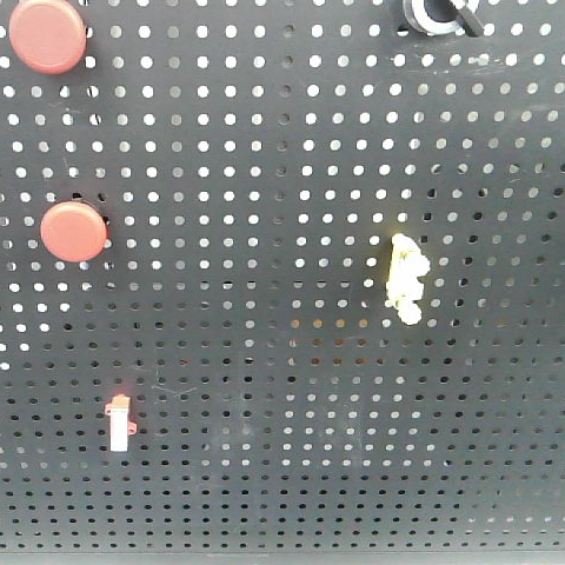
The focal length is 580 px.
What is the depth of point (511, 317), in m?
0.41
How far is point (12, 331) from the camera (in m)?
0.40
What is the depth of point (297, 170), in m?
0.35
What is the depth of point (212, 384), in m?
0.43
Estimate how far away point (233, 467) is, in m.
0.46
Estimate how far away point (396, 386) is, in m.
0.43
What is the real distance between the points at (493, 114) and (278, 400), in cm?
23.8
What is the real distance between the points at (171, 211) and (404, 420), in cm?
24.1
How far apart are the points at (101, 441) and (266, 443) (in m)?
0.13
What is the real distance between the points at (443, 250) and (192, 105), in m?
0.19
